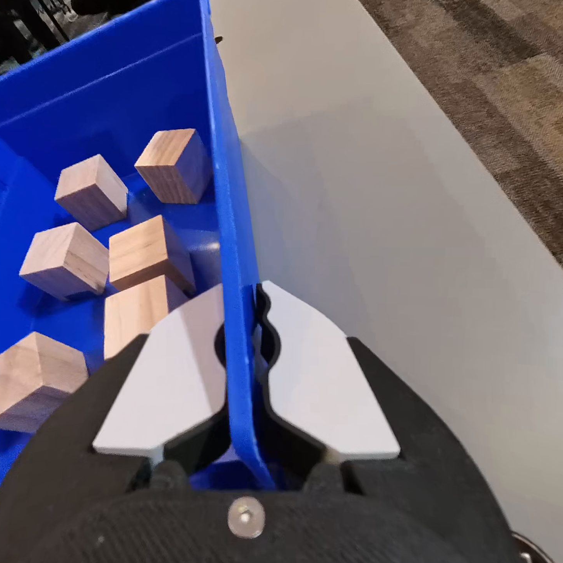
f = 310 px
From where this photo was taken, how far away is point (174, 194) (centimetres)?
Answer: 23.9 centimetres
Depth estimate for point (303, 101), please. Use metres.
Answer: 0.293 metres
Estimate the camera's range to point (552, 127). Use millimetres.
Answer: 1133 millimetres
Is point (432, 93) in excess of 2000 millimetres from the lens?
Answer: No
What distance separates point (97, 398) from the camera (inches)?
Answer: 2.7 inches
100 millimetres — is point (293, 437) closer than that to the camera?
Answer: Yes
